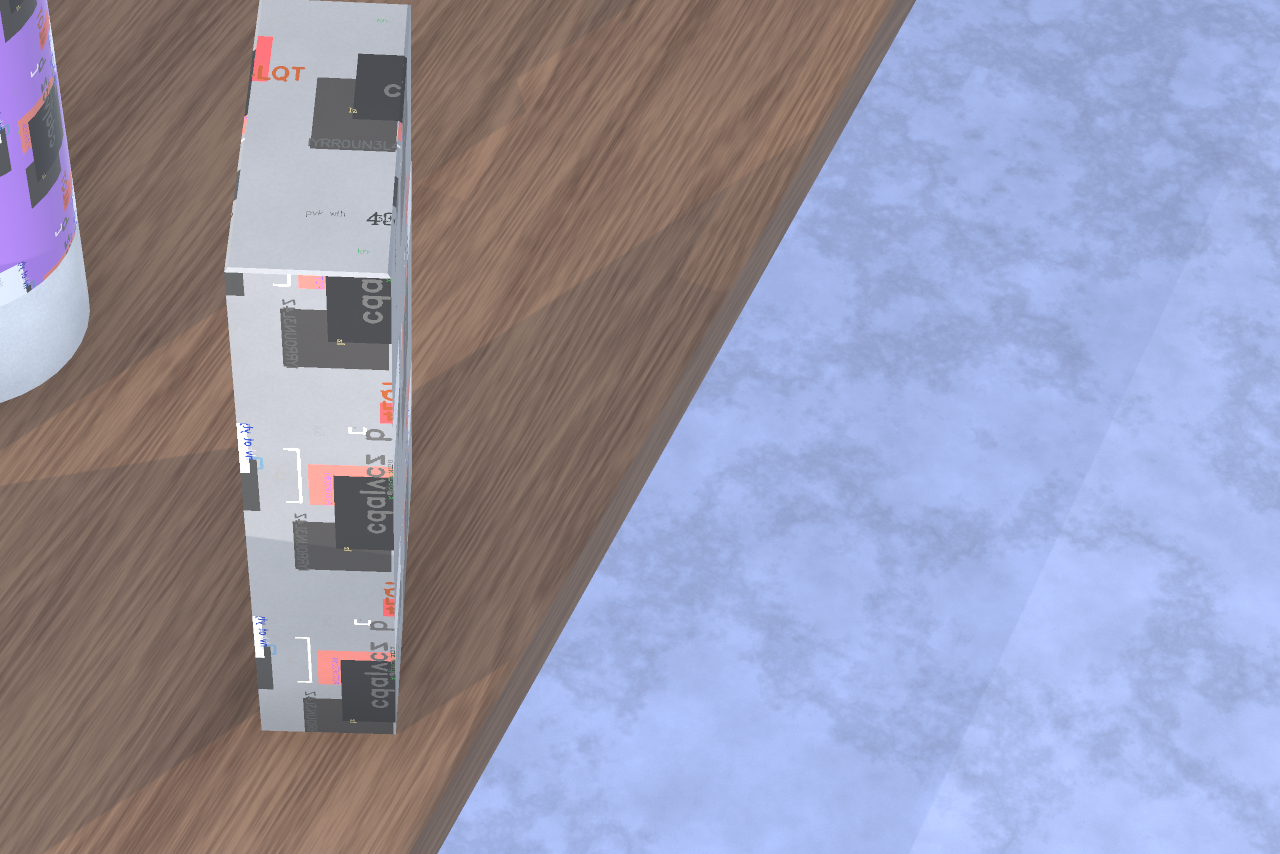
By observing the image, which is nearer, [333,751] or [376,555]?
[376,555]

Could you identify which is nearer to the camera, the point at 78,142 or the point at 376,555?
the point at 376,555

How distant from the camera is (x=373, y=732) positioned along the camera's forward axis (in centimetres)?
70.3

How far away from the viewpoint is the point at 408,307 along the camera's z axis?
2.241 ft

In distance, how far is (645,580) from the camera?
1908 mm

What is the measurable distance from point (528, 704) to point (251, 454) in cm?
123.4

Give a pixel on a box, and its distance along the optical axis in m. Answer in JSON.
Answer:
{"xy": [325, 358], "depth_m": 0.586}

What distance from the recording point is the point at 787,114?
87.5 cm

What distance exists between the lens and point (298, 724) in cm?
70.0

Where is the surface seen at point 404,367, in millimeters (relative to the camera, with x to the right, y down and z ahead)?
(-61, -15, 669)

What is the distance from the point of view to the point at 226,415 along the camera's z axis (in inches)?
30.47

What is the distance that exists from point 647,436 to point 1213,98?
1620mm

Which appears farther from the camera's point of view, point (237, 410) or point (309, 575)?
point (309, 575)

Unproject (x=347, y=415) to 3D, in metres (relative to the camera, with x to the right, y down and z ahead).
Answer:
(-0.068, -0.003, 0.602)

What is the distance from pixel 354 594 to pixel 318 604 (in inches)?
0.41

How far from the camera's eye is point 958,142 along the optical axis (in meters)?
2.23

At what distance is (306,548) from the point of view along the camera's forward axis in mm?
640

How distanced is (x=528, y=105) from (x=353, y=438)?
286 millimetres
